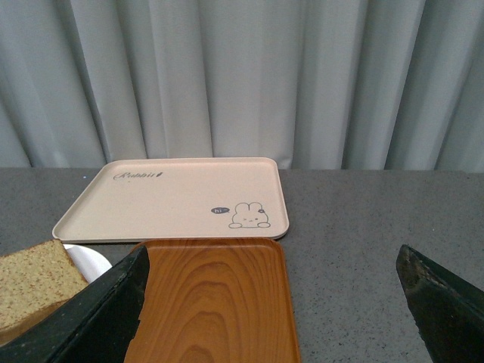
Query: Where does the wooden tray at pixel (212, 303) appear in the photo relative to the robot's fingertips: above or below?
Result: below
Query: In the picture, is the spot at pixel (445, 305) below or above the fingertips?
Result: below
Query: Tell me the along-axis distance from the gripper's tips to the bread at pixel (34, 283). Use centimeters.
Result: 15.0
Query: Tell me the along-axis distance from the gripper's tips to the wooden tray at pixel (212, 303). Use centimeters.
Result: 16.8
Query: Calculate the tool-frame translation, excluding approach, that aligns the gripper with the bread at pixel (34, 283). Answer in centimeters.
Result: left: 23.5; down: 18.6
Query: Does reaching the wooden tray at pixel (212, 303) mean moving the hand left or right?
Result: left
